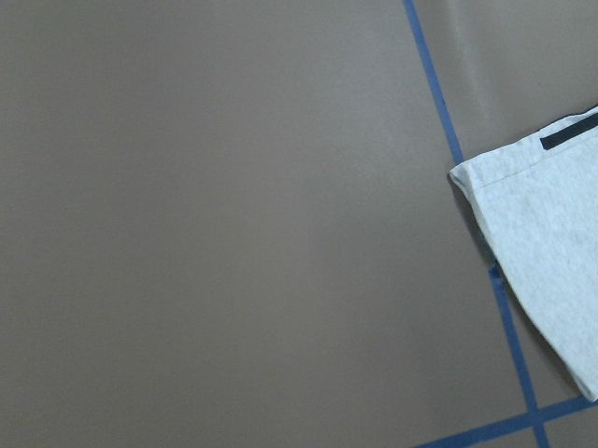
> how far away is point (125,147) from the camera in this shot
Measured from the camera, point (125,147) is 322 millimeters away.
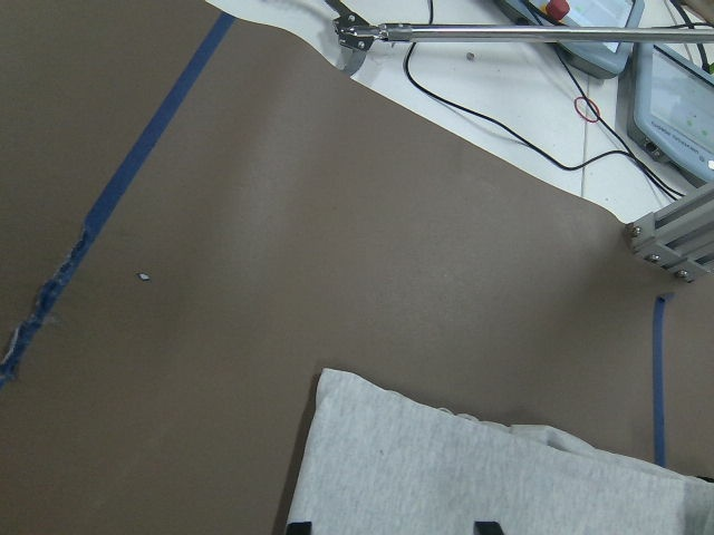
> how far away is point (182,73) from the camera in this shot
Measured from the camera, point (182,73) is 341 millimeters away.
